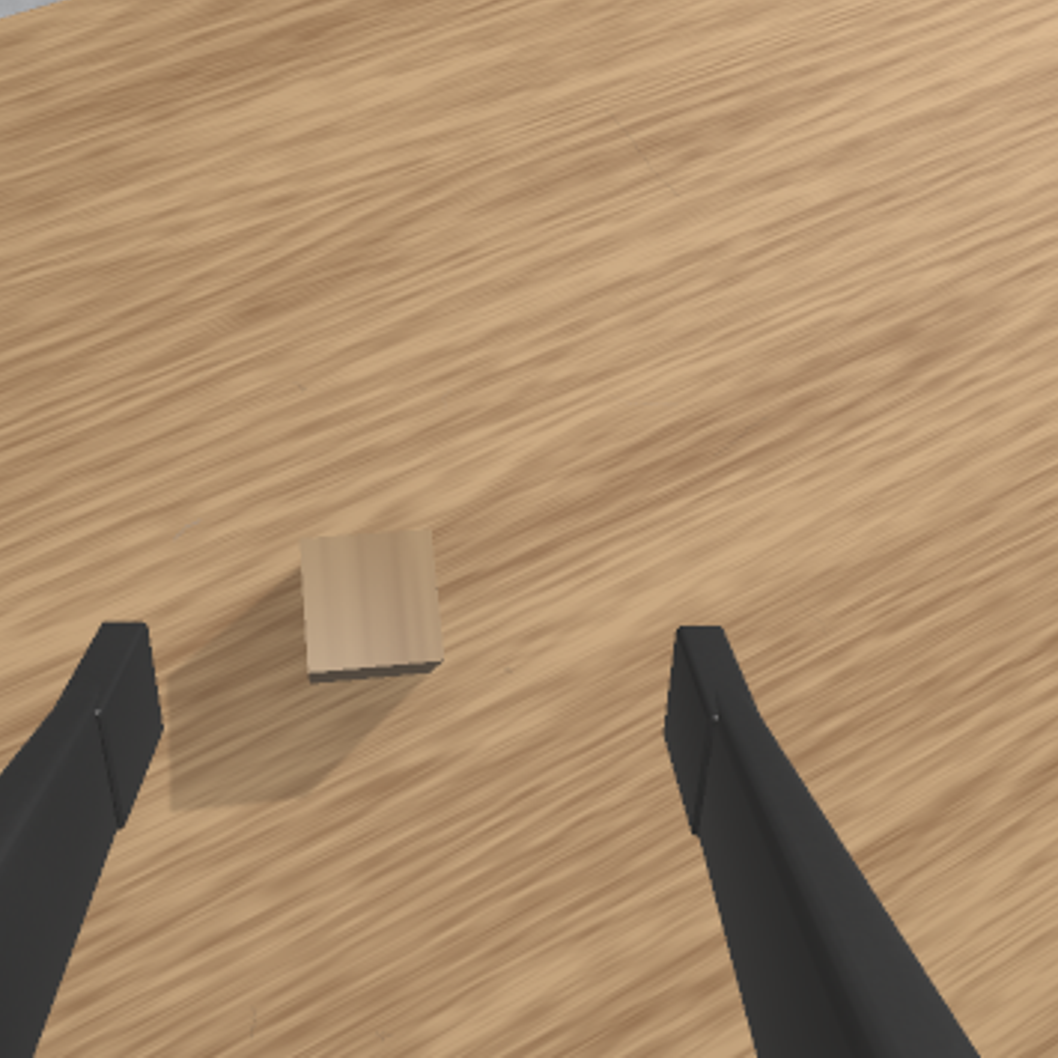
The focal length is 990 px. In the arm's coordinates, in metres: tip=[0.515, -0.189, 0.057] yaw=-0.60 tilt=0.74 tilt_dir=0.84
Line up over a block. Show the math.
Block: at (371, 606)
Where the gripper would land if lowered straight down: (376, 714)
Offset right in the image ≈ -0.004 m
Offset up in the image ≈ 0.022 m
Image right, in the arm's axes = (cos(yaw), sin(yaw)) = (cos(-0.60), sin(-0.60)) = (0.825, -0.565)
Image up, in the arm's axes = (-sin(yaw), cos(yaw)) = (0.565, 0.825)
Move = offset right × image right + offset up × image up = -0.004 × (0.825, -0.565) + 0.022 × (0.565, 0.825) = (0.009, 0.020) m
New position = tip + move = (0.515, -0.189) + (0.009, 0.020) = (0.524, -0.169) m
Distance to move = √(0.009² + 0.020²) = 0.022 m
Lined up before the move (within 0.02 m)? 0.022 ≥ 0.02, so no
